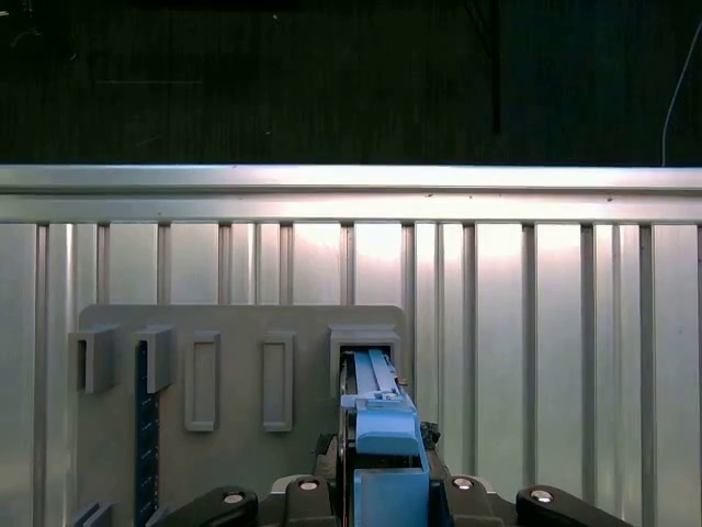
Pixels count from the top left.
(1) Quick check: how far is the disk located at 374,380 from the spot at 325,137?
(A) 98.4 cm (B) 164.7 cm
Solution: (A) 98.4 cm
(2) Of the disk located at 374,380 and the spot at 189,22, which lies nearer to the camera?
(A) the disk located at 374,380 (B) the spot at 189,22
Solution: (A) the disk located at 374,380
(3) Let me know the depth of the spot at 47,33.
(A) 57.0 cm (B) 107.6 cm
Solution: (B) 107.6 cm
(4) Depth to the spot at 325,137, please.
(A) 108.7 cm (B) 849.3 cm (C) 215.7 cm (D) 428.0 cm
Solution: (A) 108.7 cm
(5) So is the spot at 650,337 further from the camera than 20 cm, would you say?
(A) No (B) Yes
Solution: (B) Yes
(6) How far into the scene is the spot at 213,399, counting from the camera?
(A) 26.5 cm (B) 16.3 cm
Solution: (A) 26.5 cm
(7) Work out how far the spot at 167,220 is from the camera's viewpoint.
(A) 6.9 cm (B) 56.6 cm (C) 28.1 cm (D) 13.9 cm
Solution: (C) 28.1 cm
